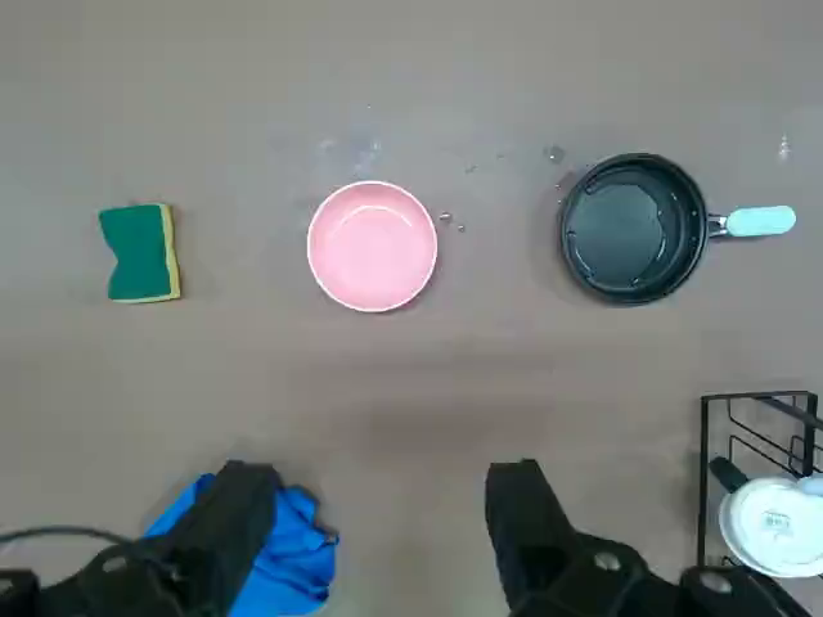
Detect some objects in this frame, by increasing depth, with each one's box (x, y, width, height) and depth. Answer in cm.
1. green sponge: [99, 203, 81, 100], 53.9 cm
2. pink plate: [307, 181, 130, 131], 55.3 cm
3. black frying pan: [559, 153, 236, 152], 56.6 cm
4. black wire dish rack: [697, 391, 126, 226], 59.7 cm

